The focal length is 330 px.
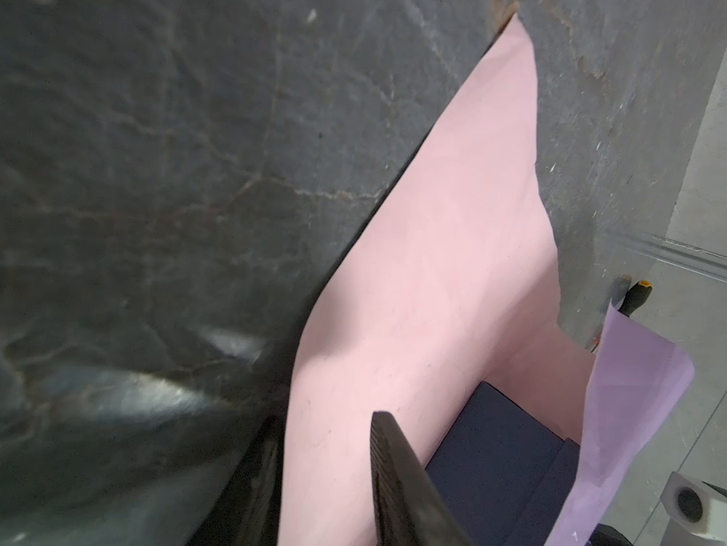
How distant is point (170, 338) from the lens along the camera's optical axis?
0.066 m

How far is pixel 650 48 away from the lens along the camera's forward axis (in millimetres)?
196

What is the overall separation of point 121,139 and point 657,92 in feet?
1.068

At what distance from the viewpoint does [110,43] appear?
0.041 meters

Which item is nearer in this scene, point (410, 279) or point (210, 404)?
point (210, 404)

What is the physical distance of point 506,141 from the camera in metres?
0.127

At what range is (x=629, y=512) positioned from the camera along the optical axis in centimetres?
73.1

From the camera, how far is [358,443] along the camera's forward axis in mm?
145

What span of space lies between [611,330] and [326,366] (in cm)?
17.4

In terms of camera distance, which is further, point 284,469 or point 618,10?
point 618,10

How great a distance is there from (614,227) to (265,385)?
1.179 feet

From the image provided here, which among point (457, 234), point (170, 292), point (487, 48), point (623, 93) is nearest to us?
point (170, 292)

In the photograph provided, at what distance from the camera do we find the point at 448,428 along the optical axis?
0.226 metres

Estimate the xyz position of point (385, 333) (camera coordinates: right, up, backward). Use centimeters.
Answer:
(0.8, -2.1, -12.4)

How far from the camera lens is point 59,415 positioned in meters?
0.057

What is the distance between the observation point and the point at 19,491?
5.8cm

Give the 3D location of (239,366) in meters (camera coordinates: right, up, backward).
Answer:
(-0.032, -0.022, -0.083)

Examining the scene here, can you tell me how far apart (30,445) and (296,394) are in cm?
6.2

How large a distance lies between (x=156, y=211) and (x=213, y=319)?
27mm

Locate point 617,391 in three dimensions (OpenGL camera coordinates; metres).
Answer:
(0.129, -0.056, -0.187)

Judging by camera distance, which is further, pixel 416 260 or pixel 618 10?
pixel 618 10

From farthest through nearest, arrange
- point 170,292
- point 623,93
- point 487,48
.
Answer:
point 623,93 → point 487,48 → point 170,292

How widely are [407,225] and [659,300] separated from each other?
927 mm
